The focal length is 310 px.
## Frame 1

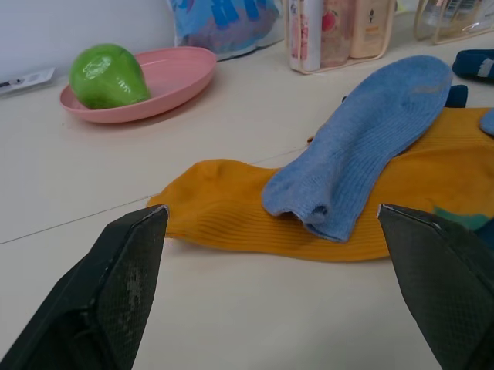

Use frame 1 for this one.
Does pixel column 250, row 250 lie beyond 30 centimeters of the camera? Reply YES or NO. NO
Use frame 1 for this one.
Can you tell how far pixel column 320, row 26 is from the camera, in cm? about 34.8 centimeters
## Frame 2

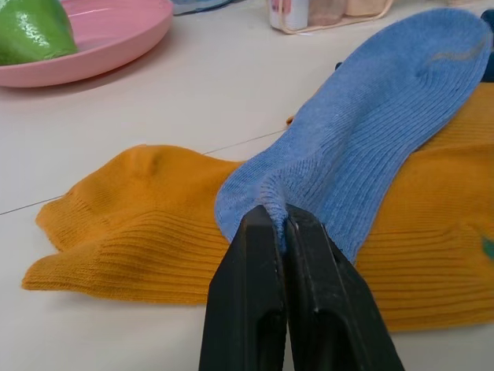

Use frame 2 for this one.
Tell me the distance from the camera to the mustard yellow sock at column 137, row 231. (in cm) about 11.2 centimeters
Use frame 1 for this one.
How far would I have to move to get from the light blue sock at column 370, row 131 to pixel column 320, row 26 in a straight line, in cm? about 18.2 centimeters
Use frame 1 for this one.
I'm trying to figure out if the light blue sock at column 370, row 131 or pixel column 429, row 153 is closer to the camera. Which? pixel column 429, row 153
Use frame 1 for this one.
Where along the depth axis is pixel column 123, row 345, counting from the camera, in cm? about 6.6 centimeters
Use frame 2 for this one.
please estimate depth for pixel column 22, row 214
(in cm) about 17.3 centimeters
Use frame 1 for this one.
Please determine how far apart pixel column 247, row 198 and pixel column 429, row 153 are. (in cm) about 12.0 centimeters
